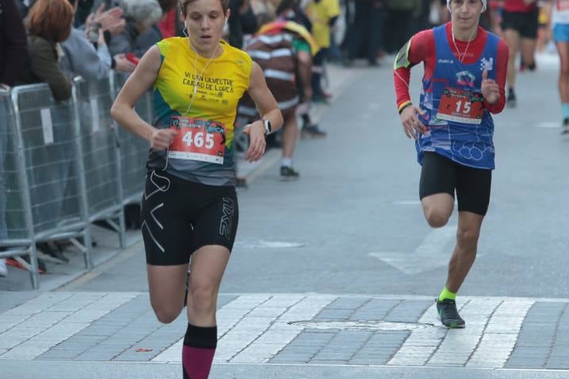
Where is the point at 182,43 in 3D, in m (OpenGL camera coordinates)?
(-0.40, 0.57, -7.27)

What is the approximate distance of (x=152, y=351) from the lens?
884 cm

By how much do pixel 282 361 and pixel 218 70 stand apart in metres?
1.87

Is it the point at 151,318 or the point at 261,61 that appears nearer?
the point at 151,318

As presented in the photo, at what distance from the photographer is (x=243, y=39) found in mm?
16861

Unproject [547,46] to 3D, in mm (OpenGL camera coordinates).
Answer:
(5641, 3086, -40385)

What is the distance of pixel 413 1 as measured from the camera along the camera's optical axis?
30755 mm

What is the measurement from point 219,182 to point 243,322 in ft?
8.76

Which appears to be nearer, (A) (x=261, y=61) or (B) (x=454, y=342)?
(B) (x=454, y=342)

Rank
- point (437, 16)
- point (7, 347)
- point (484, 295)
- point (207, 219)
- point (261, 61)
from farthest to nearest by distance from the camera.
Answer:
point (437, 16) → point (261, 61) → point (484, 295) → point (7, 347) → point (207, 219)

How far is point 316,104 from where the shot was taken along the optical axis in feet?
77.4

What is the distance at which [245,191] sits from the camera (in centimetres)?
1589

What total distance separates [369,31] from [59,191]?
18684mm

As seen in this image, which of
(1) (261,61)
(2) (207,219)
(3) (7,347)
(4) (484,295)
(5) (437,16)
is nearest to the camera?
(2) (207,219)

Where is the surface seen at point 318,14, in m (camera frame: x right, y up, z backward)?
(0.39, 2.03, -21.71)

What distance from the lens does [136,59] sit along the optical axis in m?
13.6

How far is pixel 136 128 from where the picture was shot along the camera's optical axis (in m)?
7.12

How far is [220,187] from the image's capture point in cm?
712

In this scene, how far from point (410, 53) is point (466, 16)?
1.13 ft

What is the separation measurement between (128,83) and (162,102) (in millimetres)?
151

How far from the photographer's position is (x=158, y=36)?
14.3 metres

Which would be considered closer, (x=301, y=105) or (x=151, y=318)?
(x=151, y=318)

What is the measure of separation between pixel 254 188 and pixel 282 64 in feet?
3.89
